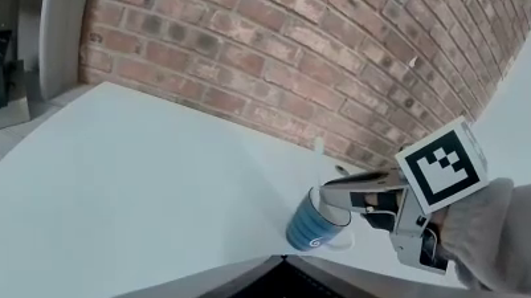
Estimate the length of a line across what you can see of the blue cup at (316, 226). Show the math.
Actual span ≈ 6.6 cm
Opposite edges: (295, 212), (334, 238)
Apparent span = √((334 − 295)² + (238 − 212)²) = 47 px
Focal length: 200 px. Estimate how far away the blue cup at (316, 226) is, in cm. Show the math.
Distance from the camera = focal length × actual span ÷ apparent span = 200 × 6.6 ÷ 47 = 28.1 cm
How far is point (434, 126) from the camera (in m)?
0.67
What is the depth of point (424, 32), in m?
0.44
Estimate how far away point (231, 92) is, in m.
0.48
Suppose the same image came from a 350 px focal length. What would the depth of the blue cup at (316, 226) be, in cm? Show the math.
Distance from the camera = focal length × actual span ÷ apparent span = 350 × 6.6 ÷ 47 = 49.1 cm
